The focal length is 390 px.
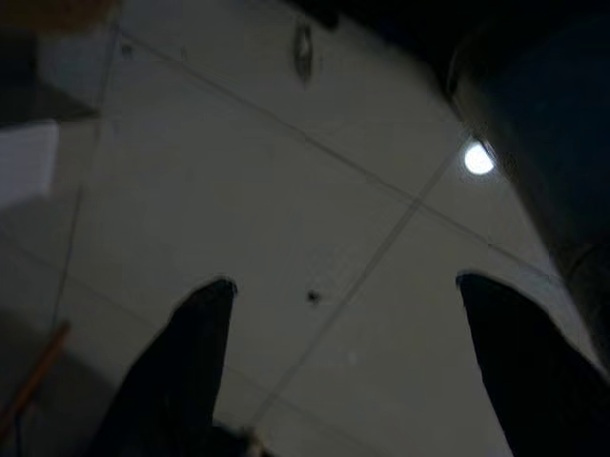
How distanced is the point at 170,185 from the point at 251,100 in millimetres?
255

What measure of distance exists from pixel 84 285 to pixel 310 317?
0.541m

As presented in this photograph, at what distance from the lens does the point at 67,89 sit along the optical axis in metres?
0.795

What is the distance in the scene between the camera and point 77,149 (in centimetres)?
80.9

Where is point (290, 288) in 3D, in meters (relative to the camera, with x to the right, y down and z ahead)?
(-0.039, 0.130, 0.827)

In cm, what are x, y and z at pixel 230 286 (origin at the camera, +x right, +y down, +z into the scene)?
(-2.2, 1.7, 11.0)

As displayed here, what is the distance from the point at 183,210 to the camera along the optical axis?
2.677 ft

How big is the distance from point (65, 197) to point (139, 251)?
0.656ft

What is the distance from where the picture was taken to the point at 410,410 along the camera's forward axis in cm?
88.6

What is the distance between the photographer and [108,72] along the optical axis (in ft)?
2.528

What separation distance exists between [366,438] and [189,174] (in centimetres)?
74.7

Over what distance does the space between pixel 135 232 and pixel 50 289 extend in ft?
0.981

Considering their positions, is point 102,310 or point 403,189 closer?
point 403,189

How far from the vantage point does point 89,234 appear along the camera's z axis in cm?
86.5

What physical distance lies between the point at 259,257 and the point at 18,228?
0.572 meters

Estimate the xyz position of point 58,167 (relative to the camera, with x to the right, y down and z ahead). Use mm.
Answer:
(-513, -125, 794)

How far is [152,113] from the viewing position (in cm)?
77.7

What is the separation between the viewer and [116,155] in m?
0.811

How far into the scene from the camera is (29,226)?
2.889ft
